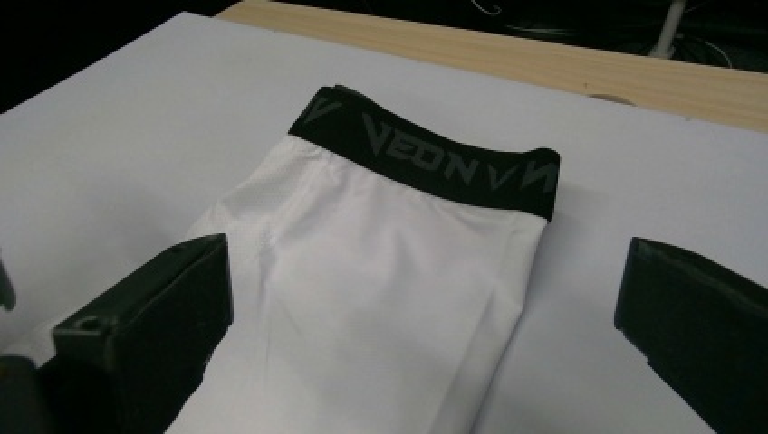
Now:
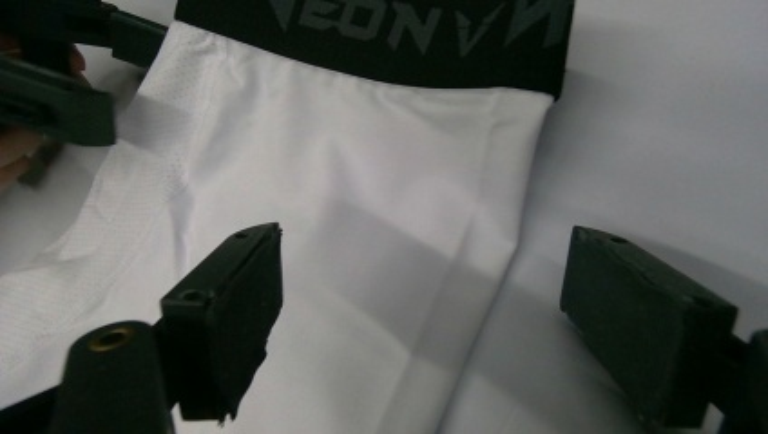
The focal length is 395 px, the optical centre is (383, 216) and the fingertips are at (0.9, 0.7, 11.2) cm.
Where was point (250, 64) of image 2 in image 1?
[346, 171]
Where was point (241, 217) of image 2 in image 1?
[319, 273]
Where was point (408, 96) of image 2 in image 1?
[455, 208]
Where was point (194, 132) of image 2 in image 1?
[290, 209]
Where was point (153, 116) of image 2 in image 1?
[257, 193]
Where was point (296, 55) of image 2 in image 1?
[381, 171]
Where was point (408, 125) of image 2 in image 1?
[452, 226]
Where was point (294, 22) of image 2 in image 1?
[383, 151]
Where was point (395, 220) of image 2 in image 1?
[440, 286]
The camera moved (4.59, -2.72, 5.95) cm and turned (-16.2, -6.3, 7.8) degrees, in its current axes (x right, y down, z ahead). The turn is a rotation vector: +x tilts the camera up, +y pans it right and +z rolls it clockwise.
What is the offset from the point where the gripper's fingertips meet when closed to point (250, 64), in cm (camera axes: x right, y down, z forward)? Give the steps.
Same point in image 1: (346, 171)
Lens distortion: small
Corrected for the turn = (346, 171) rotated by (16.2, 6.3, -7.8) degrees = (374, 55)
Parallax in x = 374 - 250 = 124 px
Pixels from centre = 374 - 383 = -9 px
Depth = (focal length * move right - pixels from centre * move ahead) / parallax = (395 * 4.59 - (-9) * 5.95) / 124 = (1813.05 - (-53.55)) / 124 = 1866.6 / 124 = 15.1 cm
Right of the camera = (x - centre x) * depth / focal length = (250 - 383) * 15.1 / 395 = -5.1 cm
Down from the camera = (y - centre y) * depth / focal length = (64 - 216) * 15.1 / 395 = -5.8 cm
Offset = (right, down, depth) - fingertips = (-5.1, -5.8, 15.1) - (0.9, 0.7, 11.2) = (-6.0, -6.5, 3.9) cm
If I closed now, would that point be between the fingertips? no
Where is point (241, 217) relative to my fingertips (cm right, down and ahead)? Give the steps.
Same point in image 1: (319, 273)
Lens distortion: small
Corrected for the turn = (319, 273) rotated by (16.2, 6.3, -7.8) degrees = (364, 166)
Parallax in x = 364 - 241 = 123 px
Pixels from centre = 364 - 383 = -19 px
Depth = (focal length * move right - pixels from centre * move ahead) / parallax = (395 * 4.59 - (-19) * 5.95) / 123 = (1813.05 - (-113.05)) / 123 = 1926.1 / 123 = 15.7 cm
Right of the camera = (x - centre x) * depth / focal length = (241 - 383) * 15.7 / 395 = -5.6 cm
Down from the camera = (y - centre y) * depth / focal length = (217 - 216) * 15.7 / 395 = 0.0 cm
Offset = (right, down, depth) - fingertips = (-5.6, 0.0, 15.7) - (0.9, 0.7, 11.2) = (-6.5, -0.7, 4.5) cm
If I closed now, would that point be between the fingertips? no
